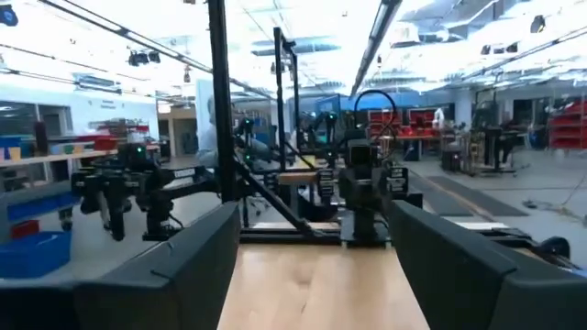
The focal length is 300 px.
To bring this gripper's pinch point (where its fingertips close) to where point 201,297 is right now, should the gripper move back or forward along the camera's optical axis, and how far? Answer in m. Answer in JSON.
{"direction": "back", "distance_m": 0.039}

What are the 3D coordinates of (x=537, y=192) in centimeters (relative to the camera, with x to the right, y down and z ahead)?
(354.2, 38.3, 422.7)

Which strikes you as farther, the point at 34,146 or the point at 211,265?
the point at 34,146

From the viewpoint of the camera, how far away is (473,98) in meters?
5.575

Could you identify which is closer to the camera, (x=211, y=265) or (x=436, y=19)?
(x=211, y=265)

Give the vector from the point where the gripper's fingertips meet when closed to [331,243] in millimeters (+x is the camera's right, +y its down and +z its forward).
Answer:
(94, 187, 673)

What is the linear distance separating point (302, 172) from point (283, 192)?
192 millimetres

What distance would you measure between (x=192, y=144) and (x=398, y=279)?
16.087 feet

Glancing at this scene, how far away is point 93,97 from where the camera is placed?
16.334 feet

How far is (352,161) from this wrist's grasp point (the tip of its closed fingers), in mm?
540

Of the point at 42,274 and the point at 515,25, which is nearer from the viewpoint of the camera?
the point at 42,274

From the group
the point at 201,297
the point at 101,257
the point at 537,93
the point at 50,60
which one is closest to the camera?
the point at 201,297

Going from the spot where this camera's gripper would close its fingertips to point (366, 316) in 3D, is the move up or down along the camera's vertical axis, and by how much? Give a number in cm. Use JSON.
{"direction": "down", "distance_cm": 22.3}

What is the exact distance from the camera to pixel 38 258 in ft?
7.935

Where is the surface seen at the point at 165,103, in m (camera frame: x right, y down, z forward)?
(-2.231, -1.100, 5.221)

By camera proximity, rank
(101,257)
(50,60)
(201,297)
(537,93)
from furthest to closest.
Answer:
1. (537,93)
2. (50,60)
3. (101,257)
4. (201,297)

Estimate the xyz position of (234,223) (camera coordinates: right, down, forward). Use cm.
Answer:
(-1.8, 1.8, 9.4)

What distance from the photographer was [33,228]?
9.076 feet

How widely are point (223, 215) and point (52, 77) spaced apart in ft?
19.550

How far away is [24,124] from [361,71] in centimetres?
516.5

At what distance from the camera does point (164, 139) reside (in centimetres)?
504.2

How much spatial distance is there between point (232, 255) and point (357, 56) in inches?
218.96

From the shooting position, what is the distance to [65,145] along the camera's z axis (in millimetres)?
3222

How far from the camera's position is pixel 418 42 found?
5.213 metres

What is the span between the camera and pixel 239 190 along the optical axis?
33.38 inches

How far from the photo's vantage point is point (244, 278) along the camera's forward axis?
24.33 inches

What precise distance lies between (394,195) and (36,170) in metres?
3.645
